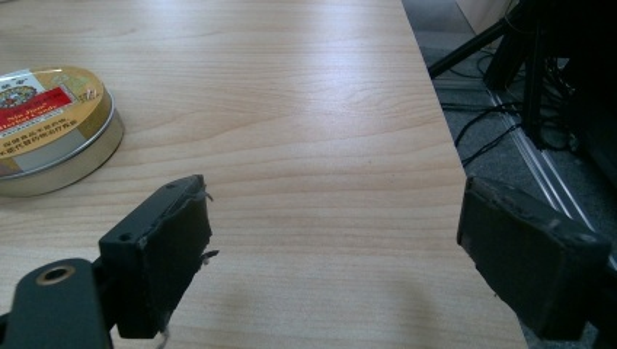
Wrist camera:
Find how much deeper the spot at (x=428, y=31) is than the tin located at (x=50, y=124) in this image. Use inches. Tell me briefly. Roughly 49.0 inches farther from the camera.
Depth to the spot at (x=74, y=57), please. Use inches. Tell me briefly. 8.5 inches.
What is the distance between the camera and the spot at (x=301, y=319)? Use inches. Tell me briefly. 4.2 inches or so.
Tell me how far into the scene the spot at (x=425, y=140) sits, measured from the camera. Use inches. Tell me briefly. Looks like 6.5 inches.
